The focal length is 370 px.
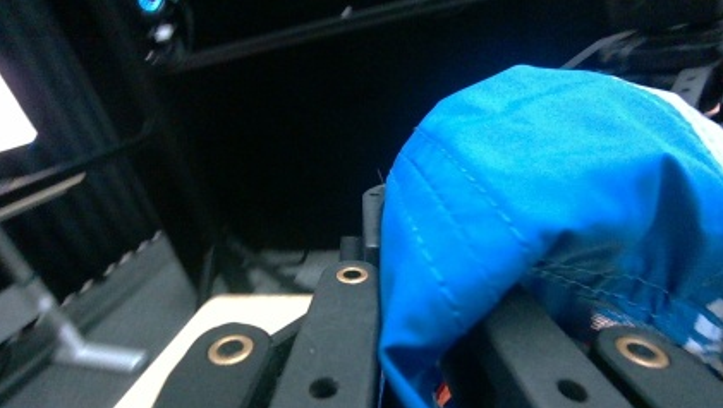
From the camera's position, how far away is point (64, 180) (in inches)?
43.94

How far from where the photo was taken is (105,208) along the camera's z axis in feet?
6.916

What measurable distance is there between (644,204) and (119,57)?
1.405 metres

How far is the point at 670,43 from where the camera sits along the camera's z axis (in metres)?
0.180

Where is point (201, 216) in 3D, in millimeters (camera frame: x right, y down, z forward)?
(-623, 50, 1451)

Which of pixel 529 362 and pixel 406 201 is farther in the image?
pixel 406 201

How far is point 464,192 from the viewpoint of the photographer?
6.7cm

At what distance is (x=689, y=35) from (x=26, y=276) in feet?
6.157

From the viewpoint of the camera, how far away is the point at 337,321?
63 millimetres

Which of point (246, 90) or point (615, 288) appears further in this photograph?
point (246, 90)

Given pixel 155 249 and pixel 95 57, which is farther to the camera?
pixel 155 249

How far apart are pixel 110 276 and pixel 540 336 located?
266.3 centimetres

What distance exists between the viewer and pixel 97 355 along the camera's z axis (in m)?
1.481

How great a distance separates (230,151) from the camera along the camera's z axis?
4.513ft

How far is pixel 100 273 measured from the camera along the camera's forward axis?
2117 mm

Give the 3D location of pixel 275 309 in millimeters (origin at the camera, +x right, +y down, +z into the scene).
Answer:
(-132, 162, 571)

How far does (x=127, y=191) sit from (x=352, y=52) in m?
1.830

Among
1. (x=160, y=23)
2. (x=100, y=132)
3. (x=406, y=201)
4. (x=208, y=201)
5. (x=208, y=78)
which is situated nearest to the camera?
(x=406, y=201)

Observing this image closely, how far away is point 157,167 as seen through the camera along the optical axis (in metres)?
1.356

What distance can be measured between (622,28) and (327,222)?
126.3cm

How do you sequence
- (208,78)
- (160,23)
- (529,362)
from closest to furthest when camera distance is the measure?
(529,362) < (160,23) < (208,78)

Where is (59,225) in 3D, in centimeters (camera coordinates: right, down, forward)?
(-155.0, 11.0, 189.3)
